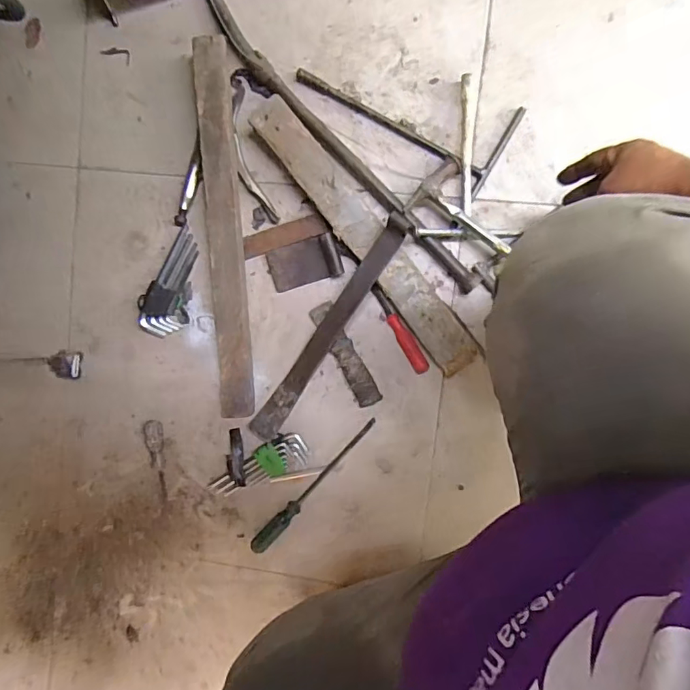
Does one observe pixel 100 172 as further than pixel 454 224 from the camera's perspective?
Yes

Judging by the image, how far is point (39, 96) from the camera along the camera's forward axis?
77.9 cm

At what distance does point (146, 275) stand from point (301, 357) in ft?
0.900

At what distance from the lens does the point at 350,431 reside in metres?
0.752

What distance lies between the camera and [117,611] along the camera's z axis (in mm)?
819

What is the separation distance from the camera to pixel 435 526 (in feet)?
2.443

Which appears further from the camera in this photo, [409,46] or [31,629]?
[31,629]

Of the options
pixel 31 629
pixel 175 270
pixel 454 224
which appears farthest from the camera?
pixel 31 629

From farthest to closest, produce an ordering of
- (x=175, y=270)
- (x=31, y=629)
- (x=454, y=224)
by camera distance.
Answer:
(x=31, y=629), (x=175, y=270), (x=454, y=224)

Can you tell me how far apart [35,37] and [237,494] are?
77.0 cm

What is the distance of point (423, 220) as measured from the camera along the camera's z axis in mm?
704

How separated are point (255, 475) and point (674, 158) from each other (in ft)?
2.152

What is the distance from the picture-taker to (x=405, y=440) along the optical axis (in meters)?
0.747

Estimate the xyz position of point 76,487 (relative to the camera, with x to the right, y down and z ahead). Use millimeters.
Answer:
(-434, 232, 811)

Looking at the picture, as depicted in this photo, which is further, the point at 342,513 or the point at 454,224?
the point at 342,513

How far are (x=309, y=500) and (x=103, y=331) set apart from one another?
420 mm

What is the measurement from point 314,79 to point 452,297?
1.199ft

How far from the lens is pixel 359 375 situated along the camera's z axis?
723 mm

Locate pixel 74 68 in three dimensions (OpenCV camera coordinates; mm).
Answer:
(-416, -425, 768)

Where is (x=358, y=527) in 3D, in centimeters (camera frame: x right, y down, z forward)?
(2.1, 28.3, 77.3)

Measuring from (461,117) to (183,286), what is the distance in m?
0.473

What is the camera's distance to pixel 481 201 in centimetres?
69.3

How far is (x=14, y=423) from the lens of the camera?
2.734 ft
